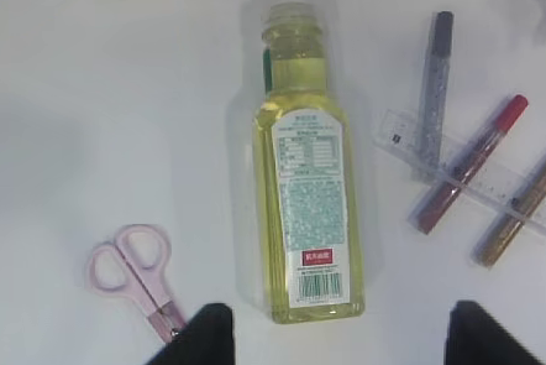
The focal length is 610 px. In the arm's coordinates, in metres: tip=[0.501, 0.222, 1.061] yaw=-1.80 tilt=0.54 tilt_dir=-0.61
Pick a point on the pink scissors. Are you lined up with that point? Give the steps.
Pink scissors: pixel (145, 287)
Going straight down, the gripper lands at: (236, 287)
Gap right in the picture ≈ -0.058 m
Gap up in the picture ≈ 0.000 m
Picture right, in the arm's axes = (cos(yaw), sin(yaw)) = (cos(-1.80), sin(-1.80)) = (-0.227, -0.974)
Picture up, in the arm's axes = (-sin(yaw), cos(yaw)) = (0.974, -0.227)
Move = gap right * picture right + gap up * picture up = -0.058 * (-0.227, -0.974) + 0.000 * (0.974, -0.227) = (0.013, 0.056) m
Target = tip + move = (0.501, 0.222) + (0.013, 0.056) = (0.514, 0.278) m
Length of the move = sqrt(0.013^2 + 0.056^2) = 0.057 m
Lined up (within 0.02 m)? 0.057 >= 0.02, so no
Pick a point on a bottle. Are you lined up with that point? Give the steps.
Bottle: pixel (311, 256)
Going straight down, the gripper lands at: (236, 287)
Gap right in the picture ≈ 0.038 m
Gap up in the picture ≈ 0.020 m
Picture right, in the arm's axes = (cos(yaw), sin(yaw)) = (cos(-1.80), sin(-1.80)) = (-0.227, -0.974)
Picture up, in the arm's axes = (-sin(yaw), cos(yaw)) = (0.974, -0.227)
Move = gap right * picture right + gap up * picture up = 0.038 * (-0.227, -0.974) + 0.020 * (0.974, -0.227) = (0.011, -0.042) m
Target = tip + move = (0.501, 0.222) + (0.011, -0.042) = (0.512, 0.180) m
Length of the move = sqrt(0.011^2 + (-0.042)^2) = 0.043 m
Lined up (within 0.02 m)? 0.043 >= 0.02, so no
